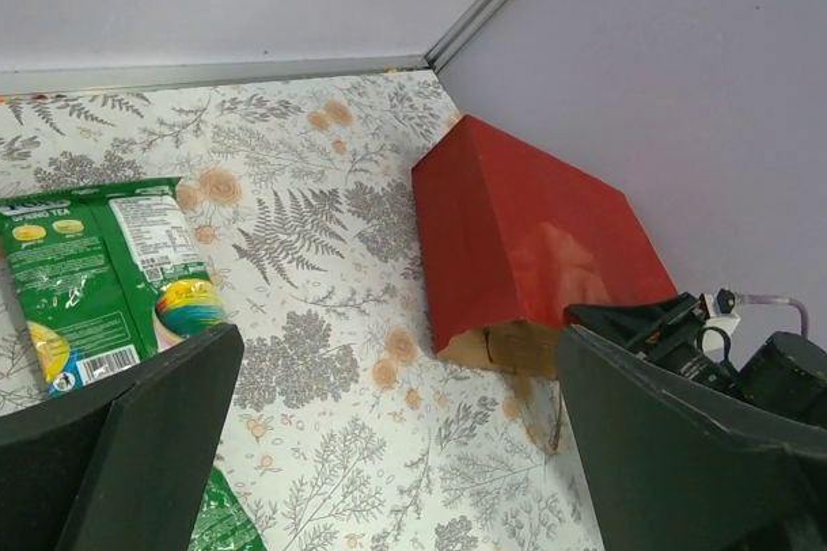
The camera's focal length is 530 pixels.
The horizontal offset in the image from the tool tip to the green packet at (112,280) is 21 cm left.
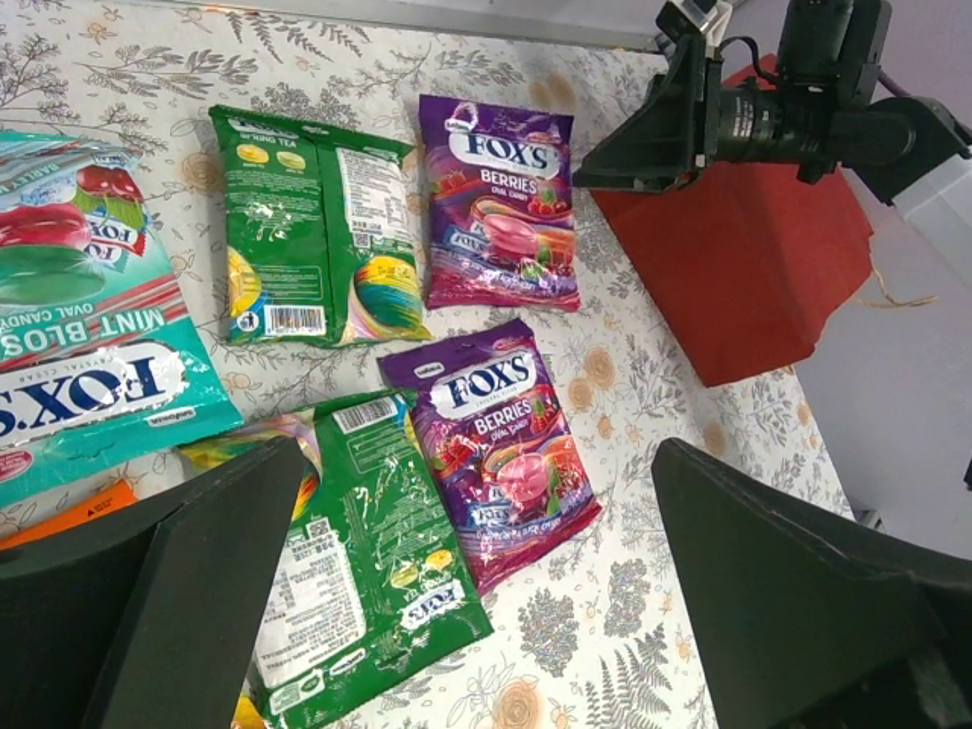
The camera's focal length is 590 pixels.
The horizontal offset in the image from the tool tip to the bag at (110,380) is 18 cm left.
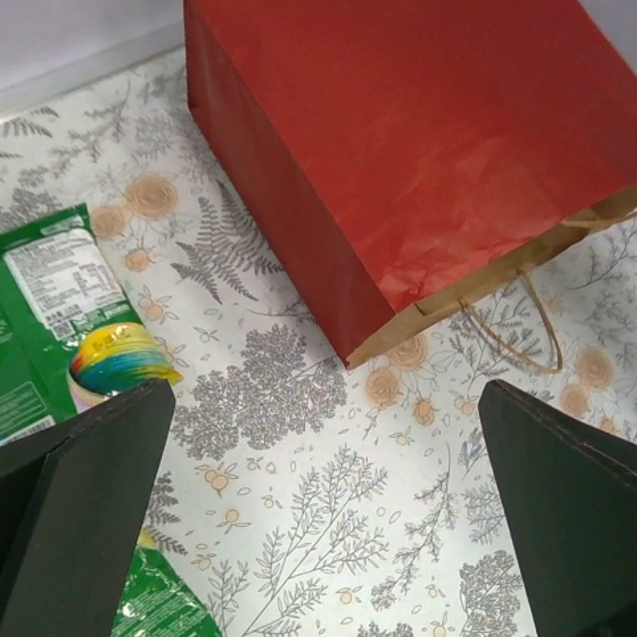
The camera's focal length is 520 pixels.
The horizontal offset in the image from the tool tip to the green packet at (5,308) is 21 cm left.
